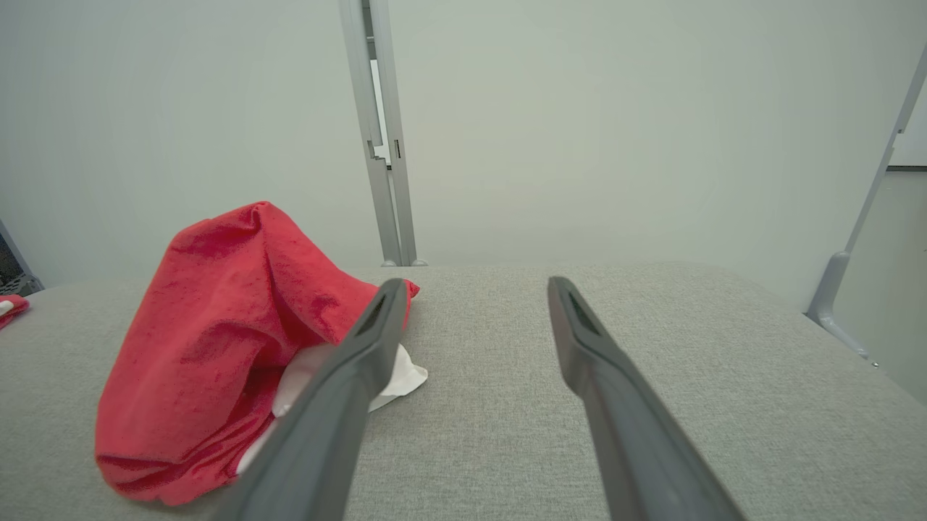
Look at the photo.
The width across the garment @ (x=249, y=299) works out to 10 cm.
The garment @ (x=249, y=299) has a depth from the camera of 20 cm.
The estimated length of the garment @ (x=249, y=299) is 18 cm.
